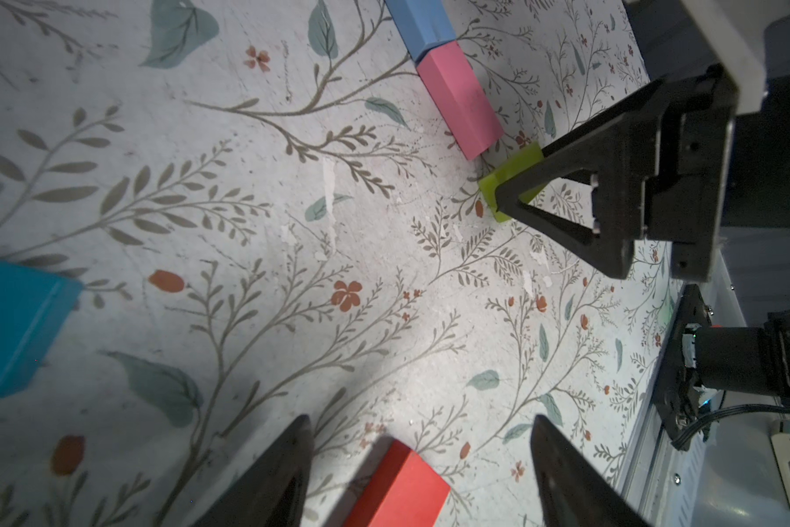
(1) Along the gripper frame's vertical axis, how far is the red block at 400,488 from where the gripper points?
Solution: Down by 4.1 centimeters.
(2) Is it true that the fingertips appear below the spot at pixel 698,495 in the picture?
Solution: No.
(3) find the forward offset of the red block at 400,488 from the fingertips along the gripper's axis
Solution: 0.5 centimeters.
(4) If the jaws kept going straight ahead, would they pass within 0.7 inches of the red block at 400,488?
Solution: No.
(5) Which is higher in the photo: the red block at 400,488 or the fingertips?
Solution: The fingertips.
